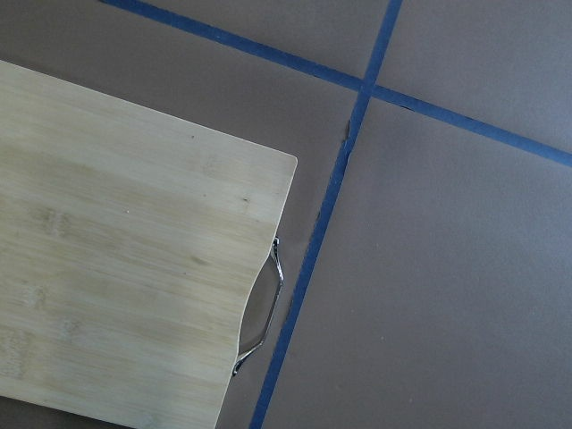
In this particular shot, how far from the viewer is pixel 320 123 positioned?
333 millimetres

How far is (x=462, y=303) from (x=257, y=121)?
0.232 m

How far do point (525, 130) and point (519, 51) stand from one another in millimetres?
65

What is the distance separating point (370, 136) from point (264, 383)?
222mm

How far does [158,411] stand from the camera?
32.6 cm

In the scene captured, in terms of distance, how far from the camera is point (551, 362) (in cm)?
36.7

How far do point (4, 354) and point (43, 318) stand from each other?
0.135 ft

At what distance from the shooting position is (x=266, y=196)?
322 millimetres

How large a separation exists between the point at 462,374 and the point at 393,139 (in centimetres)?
21.3

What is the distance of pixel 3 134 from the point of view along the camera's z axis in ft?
0.985

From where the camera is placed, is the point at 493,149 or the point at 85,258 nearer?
the point at 85,258

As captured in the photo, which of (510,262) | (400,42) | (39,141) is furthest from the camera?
(510,262)

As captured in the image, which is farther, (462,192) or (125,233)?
(462,192)

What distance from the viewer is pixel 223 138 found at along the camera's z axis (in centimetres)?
31.7

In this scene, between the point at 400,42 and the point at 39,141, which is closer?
the point at 39,141

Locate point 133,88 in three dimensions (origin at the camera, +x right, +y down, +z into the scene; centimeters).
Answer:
(-11.8, -9.6, 31.8)

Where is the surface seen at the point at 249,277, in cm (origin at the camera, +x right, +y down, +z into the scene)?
(-2.9, 5.1, 32.5)

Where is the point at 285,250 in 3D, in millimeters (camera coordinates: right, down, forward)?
(-1, 31, 337)

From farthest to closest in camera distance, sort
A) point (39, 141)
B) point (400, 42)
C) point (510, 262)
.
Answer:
1. point (510, 262)
2. point (400, 42)
3. point (39, 141)

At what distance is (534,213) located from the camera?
1.164 ft

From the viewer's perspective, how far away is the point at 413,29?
0.334 meters

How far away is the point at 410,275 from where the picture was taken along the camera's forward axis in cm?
34.9

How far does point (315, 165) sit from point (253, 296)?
118mm
